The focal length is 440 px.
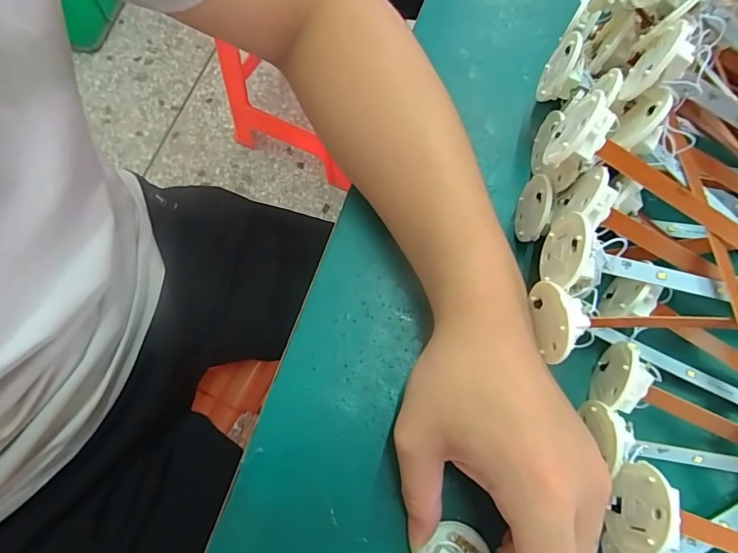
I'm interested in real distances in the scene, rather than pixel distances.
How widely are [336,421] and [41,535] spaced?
11.26 inches

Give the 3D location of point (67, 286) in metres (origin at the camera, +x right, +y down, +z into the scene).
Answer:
(-0.196, 0.006, 0.286)

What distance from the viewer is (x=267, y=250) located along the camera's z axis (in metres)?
0.479

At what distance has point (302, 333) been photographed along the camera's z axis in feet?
0.833

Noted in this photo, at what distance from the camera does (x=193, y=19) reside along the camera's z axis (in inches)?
9.85

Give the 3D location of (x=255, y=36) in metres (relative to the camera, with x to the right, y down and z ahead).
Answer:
(-0.066, -0.139, 0.256)

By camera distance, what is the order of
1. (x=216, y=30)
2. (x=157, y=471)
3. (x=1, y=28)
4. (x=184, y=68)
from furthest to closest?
(x=184, y=68) → (x=157, y=471) → (x=216, y=30) → (x=1, y=28)

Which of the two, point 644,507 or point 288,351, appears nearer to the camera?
point 644,507

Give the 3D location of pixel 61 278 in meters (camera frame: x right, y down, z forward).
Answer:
(-0.197, 0.001, 0.283)

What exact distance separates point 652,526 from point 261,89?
1.325 metres

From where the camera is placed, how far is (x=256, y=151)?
1.182 meters

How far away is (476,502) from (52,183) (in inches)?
11.21

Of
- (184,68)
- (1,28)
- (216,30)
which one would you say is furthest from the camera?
(184,68)

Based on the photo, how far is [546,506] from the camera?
0.517 feet

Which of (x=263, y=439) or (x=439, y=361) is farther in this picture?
(x=263, y=439)

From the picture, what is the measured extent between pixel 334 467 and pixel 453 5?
0.338 m

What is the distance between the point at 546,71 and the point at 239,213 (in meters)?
0.319

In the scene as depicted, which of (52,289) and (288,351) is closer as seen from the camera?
(288,351)

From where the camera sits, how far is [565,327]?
0.639 feet

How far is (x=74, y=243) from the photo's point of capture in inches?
11.30

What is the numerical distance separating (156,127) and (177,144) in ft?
0.290

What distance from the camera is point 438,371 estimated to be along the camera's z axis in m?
0.194

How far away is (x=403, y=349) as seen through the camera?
0.822 feet
